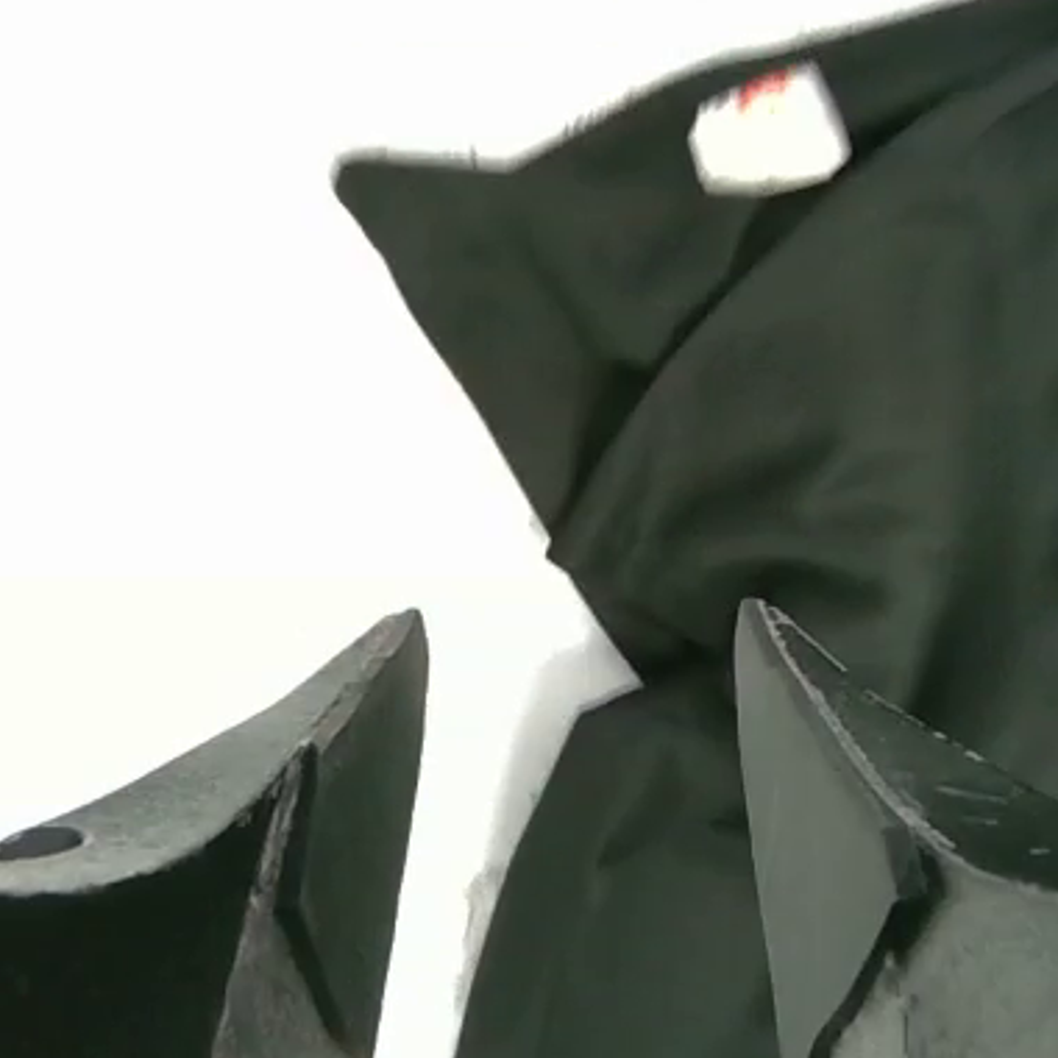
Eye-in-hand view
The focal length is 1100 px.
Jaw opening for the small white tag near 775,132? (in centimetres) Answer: About 2.7 centimetres.
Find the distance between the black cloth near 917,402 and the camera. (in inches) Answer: About 10.6 inches.
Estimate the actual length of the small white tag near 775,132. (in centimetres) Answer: About 3.9 centimetres.
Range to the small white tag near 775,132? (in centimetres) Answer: About 27.5 centimetres.
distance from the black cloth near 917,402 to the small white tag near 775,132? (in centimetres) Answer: About 7.7 centimetres.
